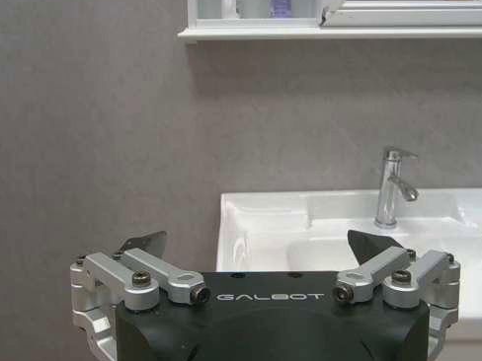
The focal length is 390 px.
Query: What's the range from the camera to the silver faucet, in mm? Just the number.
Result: 884
